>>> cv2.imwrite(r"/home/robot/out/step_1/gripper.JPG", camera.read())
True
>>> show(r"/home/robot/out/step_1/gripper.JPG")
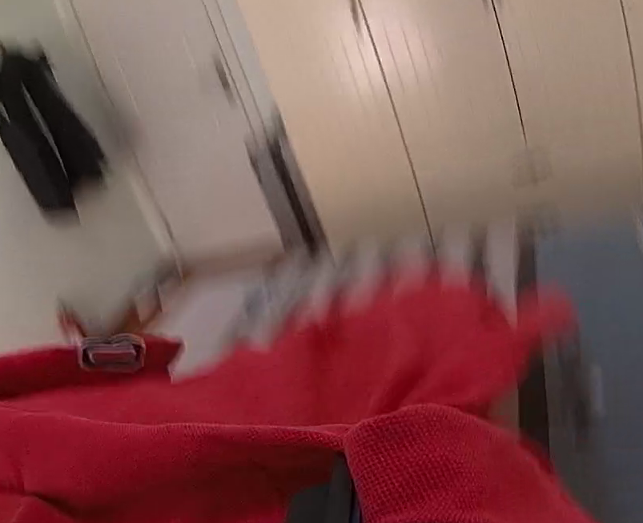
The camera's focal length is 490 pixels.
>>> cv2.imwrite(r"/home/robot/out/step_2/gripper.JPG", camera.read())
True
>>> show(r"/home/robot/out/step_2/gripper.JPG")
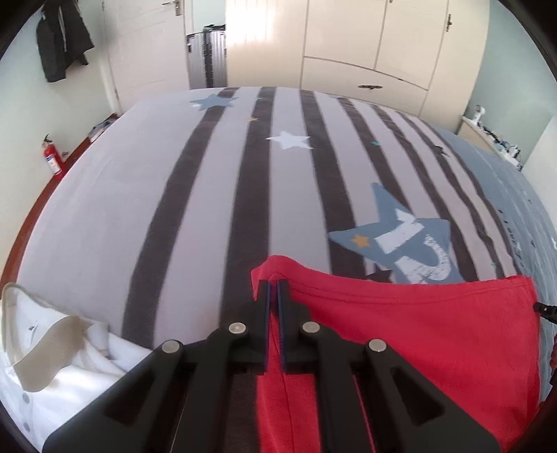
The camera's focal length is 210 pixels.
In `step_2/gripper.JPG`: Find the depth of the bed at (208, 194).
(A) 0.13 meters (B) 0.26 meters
(B) 0.26 meters
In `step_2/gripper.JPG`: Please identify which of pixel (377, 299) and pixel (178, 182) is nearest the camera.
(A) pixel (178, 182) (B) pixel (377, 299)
(B) pixel (377, 299)
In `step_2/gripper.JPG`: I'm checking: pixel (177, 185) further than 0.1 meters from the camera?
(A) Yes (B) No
(A) Yes
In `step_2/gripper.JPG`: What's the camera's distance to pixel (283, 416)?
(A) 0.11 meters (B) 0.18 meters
(A) 0.11 meters
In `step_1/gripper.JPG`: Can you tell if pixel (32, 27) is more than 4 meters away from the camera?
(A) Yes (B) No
(B) No
